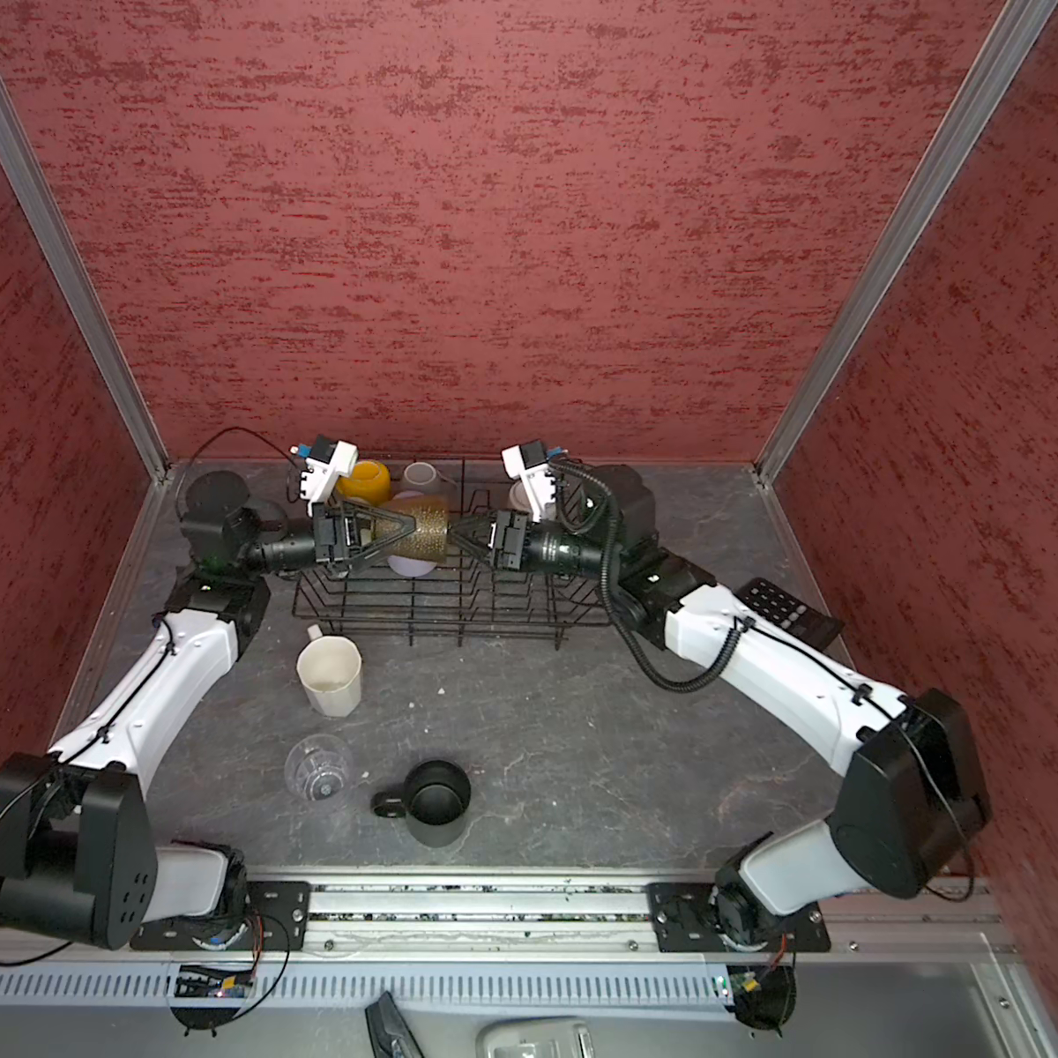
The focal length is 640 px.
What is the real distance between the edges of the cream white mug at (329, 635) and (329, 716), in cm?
10.7
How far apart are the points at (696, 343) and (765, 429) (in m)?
0.275
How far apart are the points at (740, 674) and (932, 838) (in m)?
0.158
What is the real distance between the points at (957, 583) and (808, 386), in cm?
42.1
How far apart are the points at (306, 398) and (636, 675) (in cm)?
73.1
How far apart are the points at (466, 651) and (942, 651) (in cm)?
64.1
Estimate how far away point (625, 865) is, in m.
0.798
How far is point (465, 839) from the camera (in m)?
0.811
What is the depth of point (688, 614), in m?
0.572
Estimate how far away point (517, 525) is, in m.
0.669
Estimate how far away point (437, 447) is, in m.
1.252
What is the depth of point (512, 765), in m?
0.875
